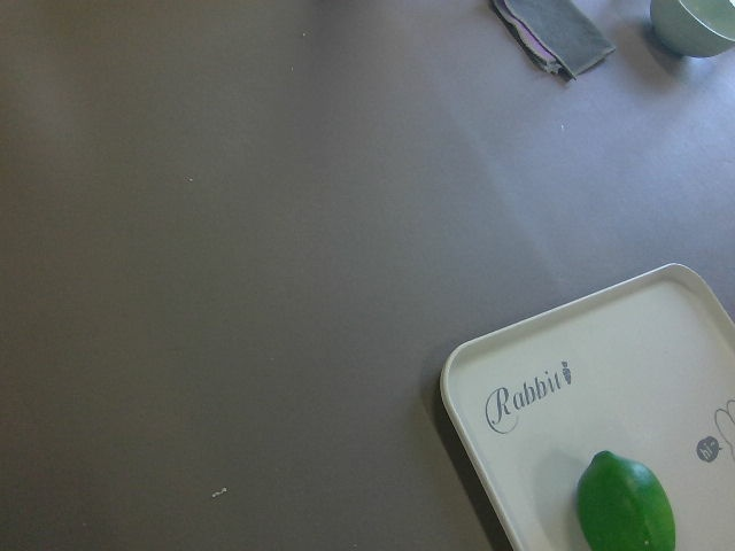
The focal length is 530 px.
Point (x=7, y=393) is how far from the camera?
25.7 cm, roughly.

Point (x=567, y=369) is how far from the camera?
39.0 cm, roughly.

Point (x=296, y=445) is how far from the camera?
29.6 cm, roughly.

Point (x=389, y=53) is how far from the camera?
48.3 cm, roughly.

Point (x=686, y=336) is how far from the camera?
45.2 cm, roughly.

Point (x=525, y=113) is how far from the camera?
51.6 cm, roughly.

